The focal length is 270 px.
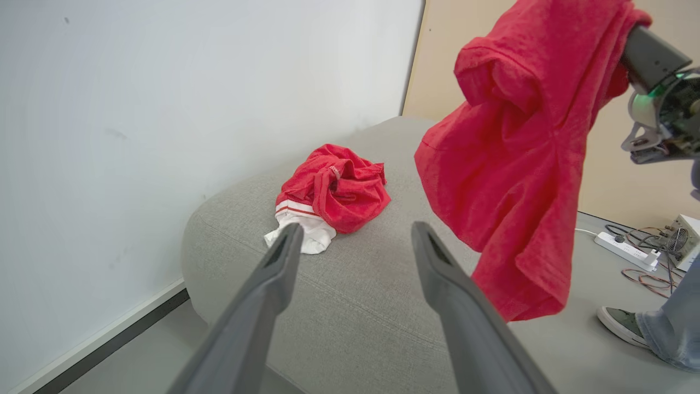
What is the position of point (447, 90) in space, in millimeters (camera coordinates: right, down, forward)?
(498, -602, 1349)

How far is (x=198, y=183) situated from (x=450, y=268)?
2.132 feet

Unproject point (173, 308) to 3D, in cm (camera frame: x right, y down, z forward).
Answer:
(-43.9, 24.9, 65.4)

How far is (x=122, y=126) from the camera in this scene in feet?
1.434

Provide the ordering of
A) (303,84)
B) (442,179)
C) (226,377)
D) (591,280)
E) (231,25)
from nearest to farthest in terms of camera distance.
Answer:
1. (226,377)
2. (442,179)
3. (231,25)
4. (303,84)
5. (591,280)

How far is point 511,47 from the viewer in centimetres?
17.4

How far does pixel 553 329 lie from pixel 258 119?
1020 millimetres

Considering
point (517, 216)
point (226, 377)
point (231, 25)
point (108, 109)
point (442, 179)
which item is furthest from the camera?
point (231, 25)

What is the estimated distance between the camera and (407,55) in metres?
1.392

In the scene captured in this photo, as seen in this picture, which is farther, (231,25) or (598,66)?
(231,25)

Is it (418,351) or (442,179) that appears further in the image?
(418,351)

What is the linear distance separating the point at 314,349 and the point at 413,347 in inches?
5.46

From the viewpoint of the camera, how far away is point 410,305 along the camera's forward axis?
0.343 metres

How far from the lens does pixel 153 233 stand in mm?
553

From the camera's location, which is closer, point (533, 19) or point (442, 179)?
point (533, 19)

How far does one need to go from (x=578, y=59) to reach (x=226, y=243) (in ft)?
1.502

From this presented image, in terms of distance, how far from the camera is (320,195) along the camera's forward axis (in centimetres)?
38.3

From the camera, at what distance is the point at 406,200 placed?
509 millimetres

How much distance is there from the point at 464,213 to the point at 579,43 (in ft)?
0.485

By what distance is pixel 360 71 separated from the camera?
1.038 meters

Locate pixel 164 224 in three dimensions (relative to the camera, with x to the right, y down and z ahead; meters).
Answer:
(-0.397, 0.033, 0.567)

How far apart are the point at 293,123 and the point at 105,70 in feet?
1.542

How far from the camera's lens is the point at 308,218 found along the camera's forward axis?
0.404 metres
